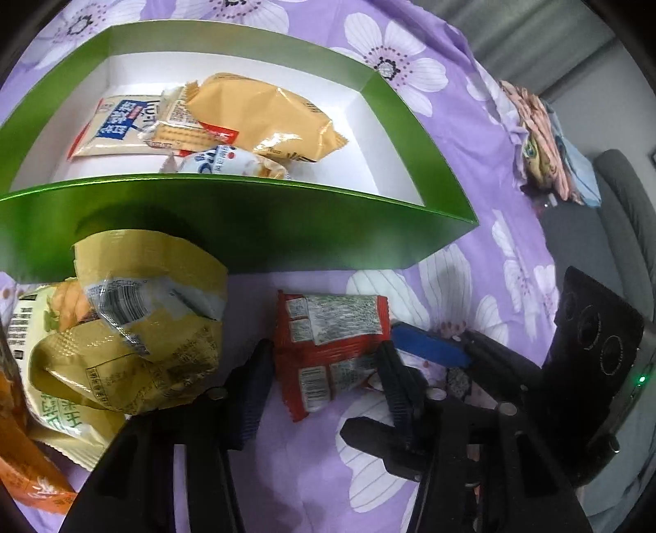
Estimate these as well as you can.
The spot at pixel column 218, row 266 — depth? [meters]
0.093m.
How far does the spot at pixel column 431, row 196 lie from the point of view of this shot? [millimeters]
162mm.
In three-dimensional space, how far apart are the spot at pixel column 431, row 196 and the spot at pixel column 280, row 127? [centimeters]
11.4cm.
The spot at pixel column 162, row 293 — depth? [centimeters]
6.6cm.
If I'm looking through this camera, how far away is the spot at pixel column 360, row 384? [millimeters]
128mm.
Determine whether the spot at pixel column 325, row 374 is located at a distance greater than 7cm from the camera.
Yep.
